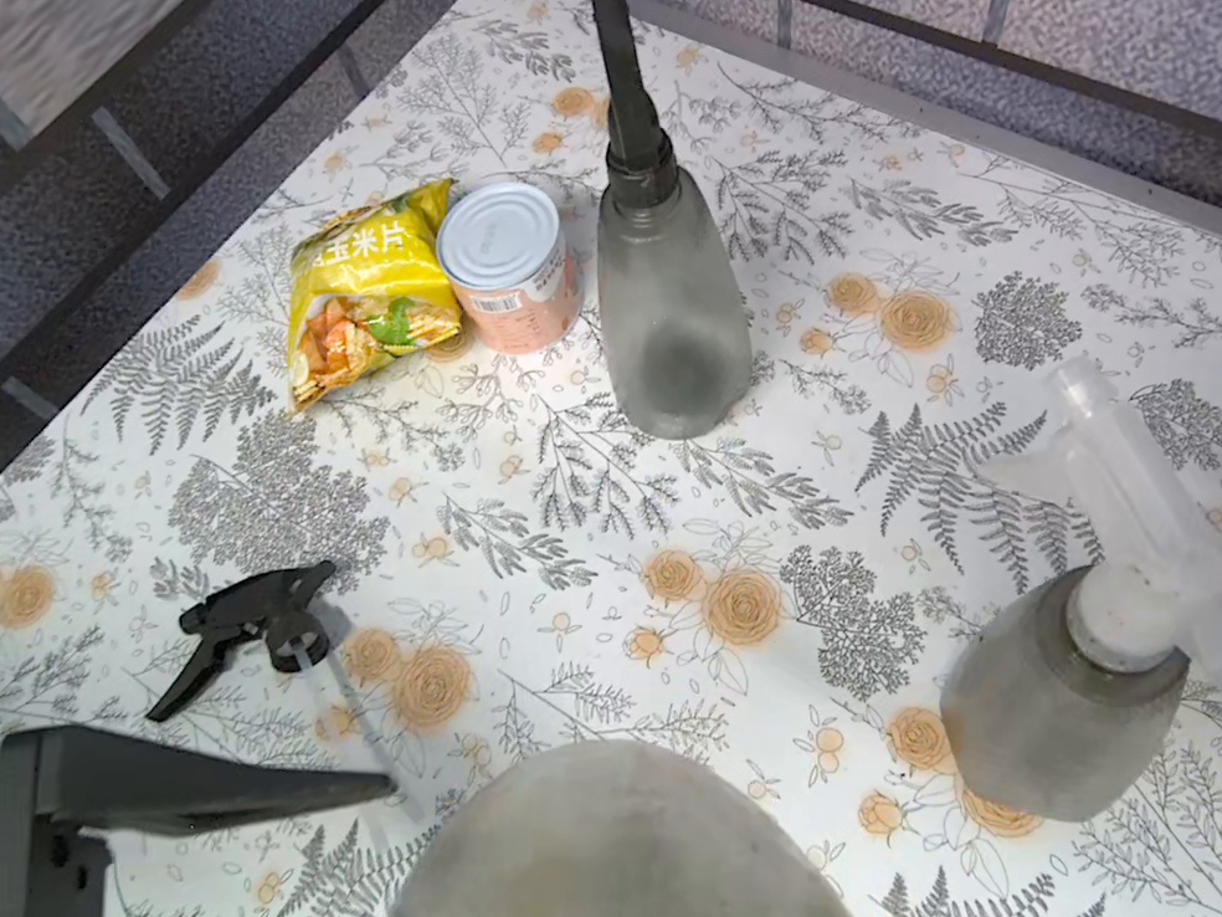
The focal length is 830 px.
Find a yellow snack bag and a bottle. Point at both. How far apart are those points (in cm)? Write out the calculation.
Yellow snack bag: pixel (375, 305), depth ≈ 51.3 cm
Bottle: pixel (672, 300), depth ≈ 40.5 cm
Difference in the image plane ≈ 17.8 cm
Depth difference = 51.3 - 40.5 = 10.8 cm
Straight-line distance = sqrt(difference in the image plane^2 + depth difference^2) = sqrt(17.8^2 + 10.8^2) = 20.8 cm
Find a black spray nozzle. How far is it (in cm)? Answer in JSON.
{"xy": [640, 154], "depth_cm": 35.3}
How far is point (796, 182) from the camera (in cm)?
54.8
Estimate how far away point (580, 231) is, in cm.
56.3
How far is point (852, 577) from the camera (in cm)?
43.9
